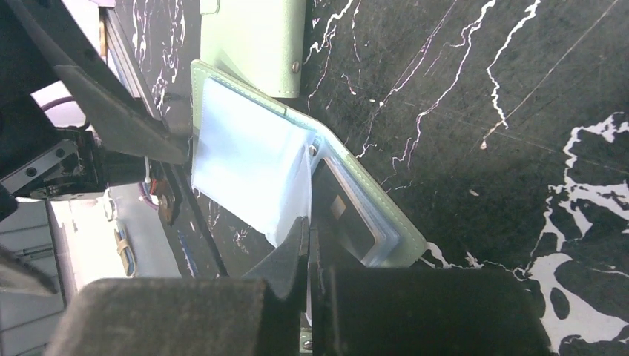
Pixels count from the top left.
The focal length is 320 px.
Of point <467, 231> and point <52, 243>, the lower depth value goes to point <467, 231>.
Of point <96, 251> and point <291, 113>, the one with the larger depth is point <96, 251>.
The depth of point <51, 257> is one thousand nine hundred ninety-nine millimetres.
